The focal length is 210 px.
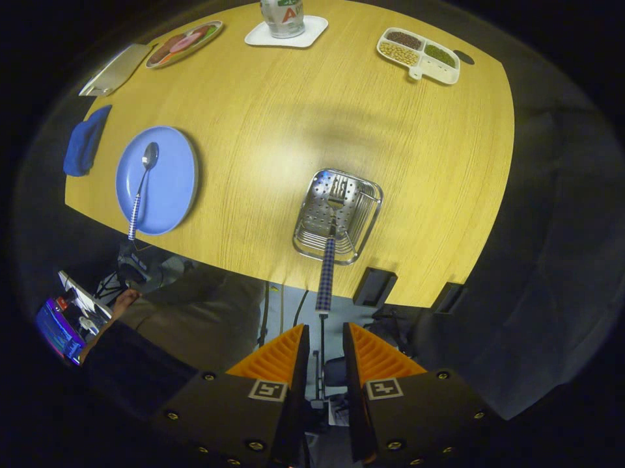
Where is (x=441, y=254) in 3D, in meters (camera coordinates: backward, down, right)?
(-0.323, 0.039, 0.225)

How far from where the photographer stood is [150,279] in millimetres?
1158

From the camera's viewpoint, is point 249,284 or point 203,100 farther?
point 249,284

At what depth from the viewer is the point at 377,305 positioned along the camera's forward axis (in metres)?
0.343

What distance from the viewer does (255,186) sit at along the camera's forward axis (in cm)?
30.2

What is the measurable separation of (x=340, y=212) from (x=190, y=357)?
1.248 feet

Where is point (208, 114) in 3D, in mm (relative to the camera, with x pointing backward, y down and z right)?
(-265, -224, -173)

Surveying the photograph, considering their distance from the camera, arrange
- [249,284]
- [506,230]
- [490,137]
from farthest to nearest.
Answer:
[249,284] → [506,230] → [490,137]

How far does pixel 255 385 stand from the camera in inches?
2.46

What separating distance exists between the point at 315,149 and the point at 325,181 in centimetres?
5.6

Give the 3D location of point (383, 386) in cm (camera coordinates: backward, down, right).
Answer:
(-5.8, 6.8, 2.6)

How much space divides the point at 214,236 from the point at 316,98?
29.4 cm

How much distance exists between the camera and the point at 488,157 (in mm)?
258

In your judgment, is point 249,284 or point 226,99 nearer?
point 226,99

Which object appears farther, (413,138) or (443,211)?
(443,211)

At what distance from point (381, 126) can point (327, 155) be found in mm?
98

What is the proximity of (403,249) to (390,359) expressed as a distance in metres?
0.268

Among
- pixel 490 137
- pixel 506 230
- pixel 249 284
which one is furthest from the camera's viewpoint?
pixel 249 284

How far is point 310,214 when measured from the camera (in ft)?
0.979

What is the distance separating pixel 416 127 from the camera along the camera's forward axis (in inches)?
10.22

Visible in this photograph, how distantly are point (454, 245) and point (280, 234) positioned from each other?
0.298 m

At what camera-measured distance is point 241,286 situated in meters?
0.640

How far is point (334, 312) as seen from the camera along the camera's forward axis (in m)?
1.246
